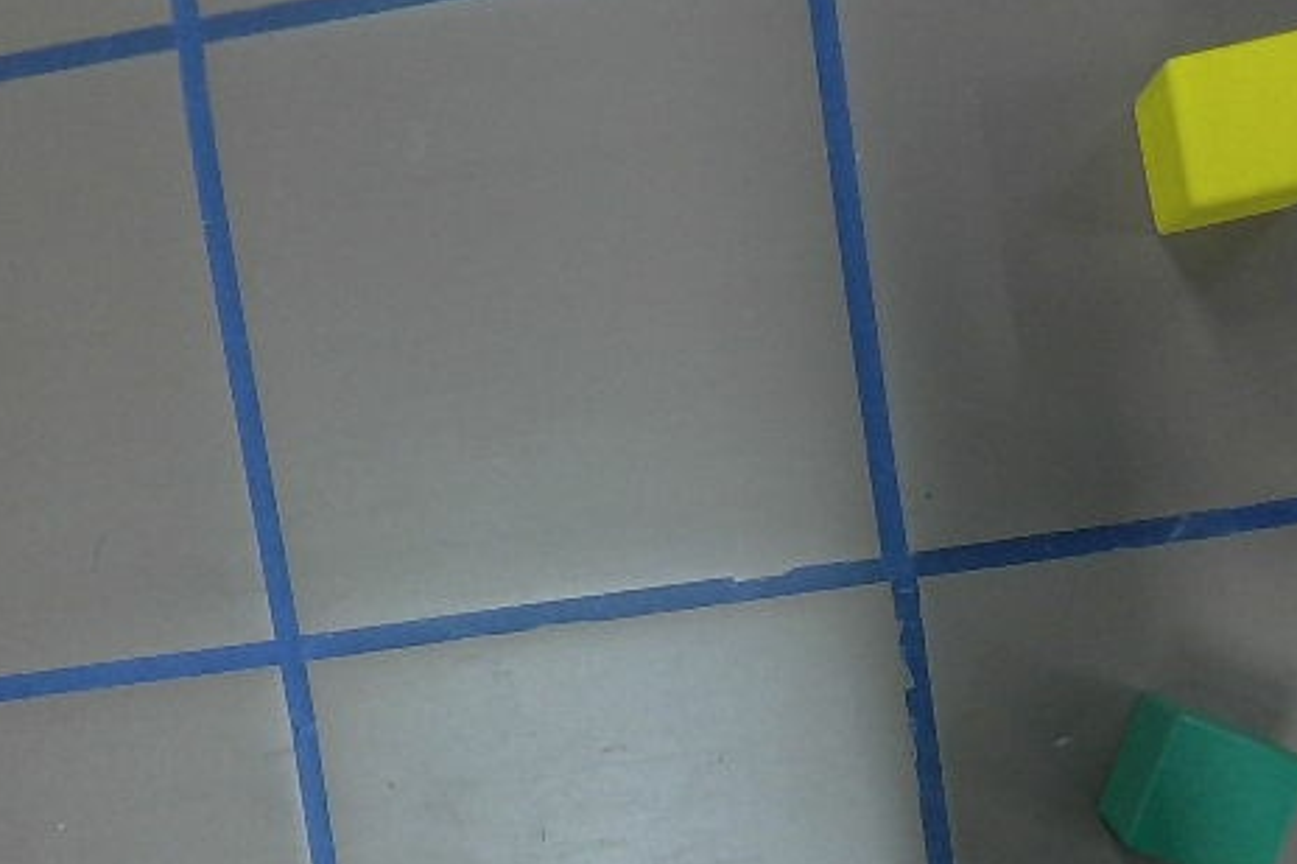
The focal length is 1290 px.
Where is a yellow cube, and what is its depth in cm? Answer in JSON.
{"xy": [1234, 118], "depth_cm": 42.1}
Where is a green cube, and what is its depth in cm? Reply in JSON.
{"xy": [1203, 798], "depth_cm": 44.3}
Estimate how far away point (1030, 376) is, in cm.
47.9
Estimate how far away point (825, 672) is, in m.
0.49
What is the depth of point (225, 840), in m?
0.52
